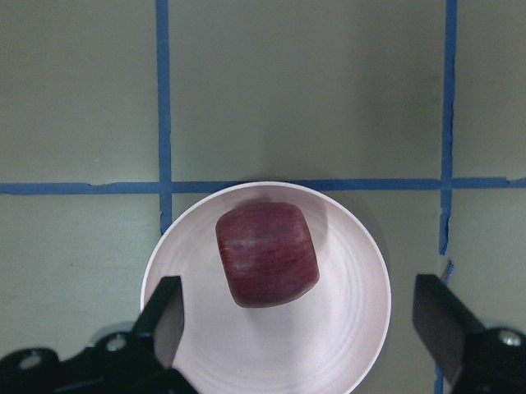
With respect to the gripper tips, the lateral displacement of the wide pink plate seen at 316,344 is 2.5 cm to the right.
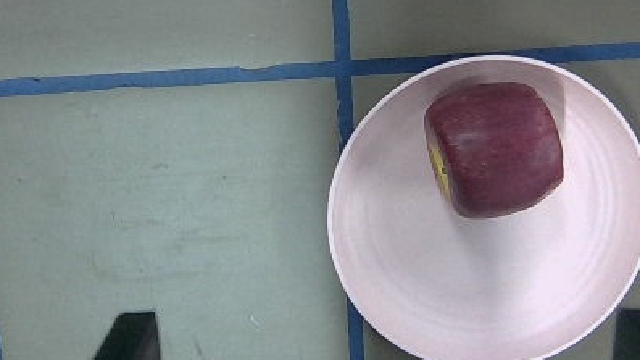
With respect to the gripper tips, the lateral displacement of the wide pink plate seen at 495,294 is 8.8 cm to the right.
